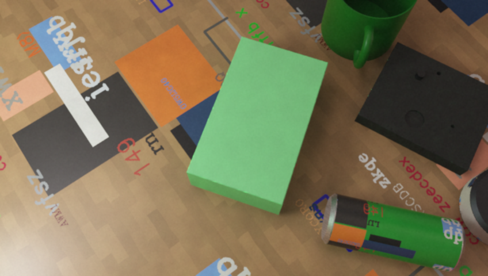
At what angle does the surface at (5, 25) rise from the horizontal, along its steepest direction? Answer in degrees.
0
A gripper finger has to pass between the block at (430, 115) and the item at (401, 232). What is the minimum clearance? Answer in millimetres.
63
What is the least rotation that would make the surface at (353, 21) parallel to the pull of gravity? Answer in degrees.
0
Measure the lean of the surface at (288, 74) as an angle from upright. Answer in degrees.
90
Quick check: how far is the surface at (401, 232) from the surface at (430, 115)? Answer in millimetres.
154
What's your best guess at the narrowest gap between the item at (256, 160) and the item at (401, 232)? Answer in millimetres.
45
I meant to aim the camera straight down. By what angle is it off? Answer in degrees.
21
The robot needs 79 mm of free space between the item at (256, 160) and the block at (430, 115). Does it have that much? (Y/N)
N
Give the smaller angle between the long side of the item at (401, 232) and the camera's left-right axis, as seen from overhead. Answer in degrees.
13
